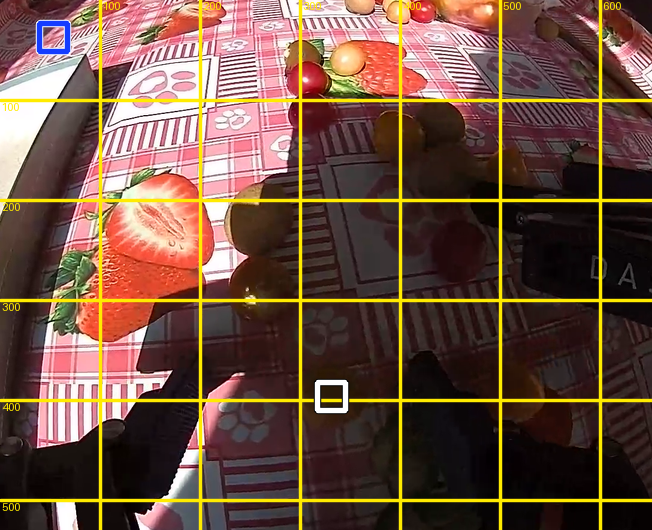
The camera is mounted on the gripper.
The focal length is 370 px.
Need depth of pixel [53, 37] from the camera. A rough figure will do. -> About 28 cm.
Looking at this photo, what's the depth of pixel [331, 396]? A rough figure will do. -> About 11 cm.
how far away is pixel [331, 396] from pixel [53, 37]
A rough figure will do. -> About 46 cm.
